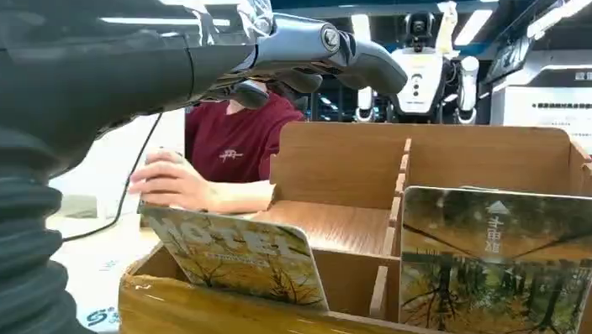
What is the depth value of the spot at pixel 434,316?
Maybe 12.2 cm.
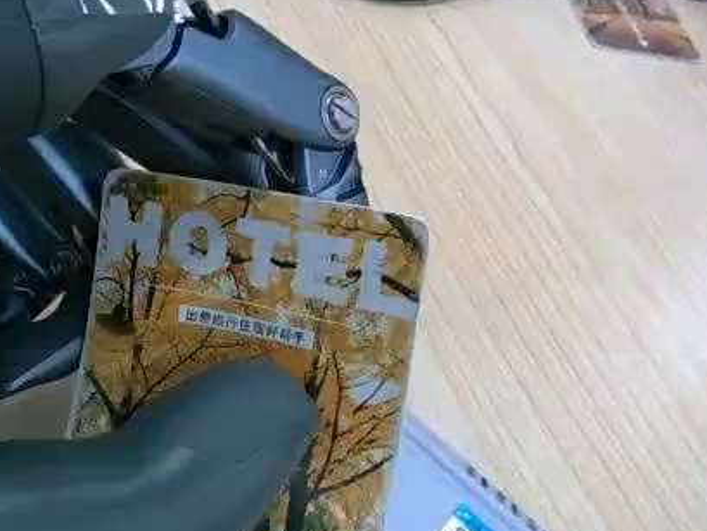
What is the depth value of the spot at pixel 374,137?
Maybe 23.5 cm.
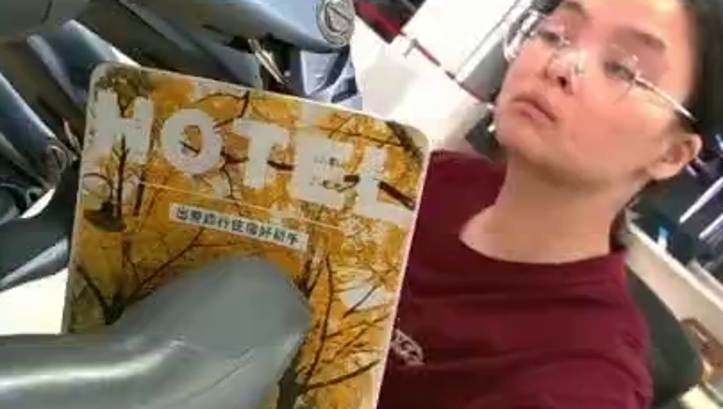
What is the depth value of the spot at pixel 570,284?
Maybe 70.8 cm.
